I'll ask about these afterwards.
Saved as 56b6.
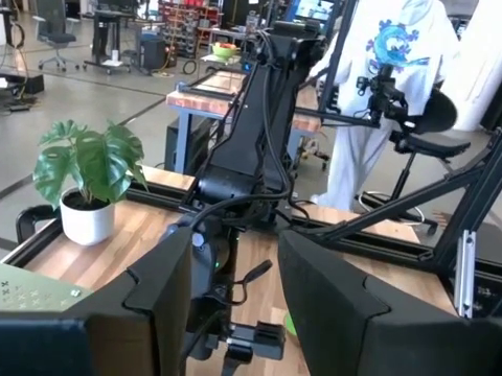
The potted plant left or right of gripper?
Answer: left
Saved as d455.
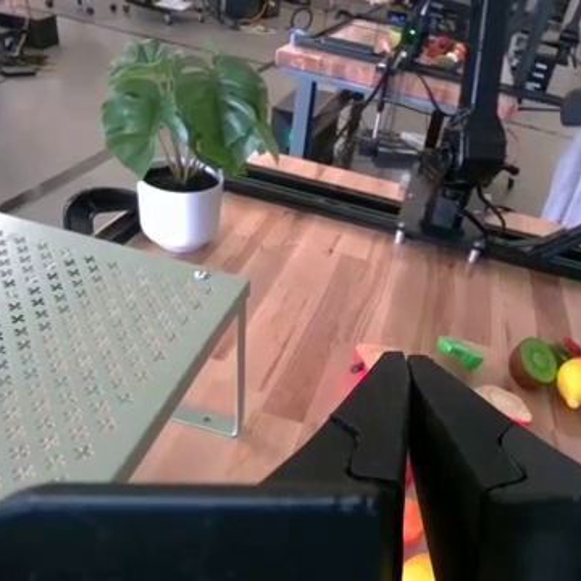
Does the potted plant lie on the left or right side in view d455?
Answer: left
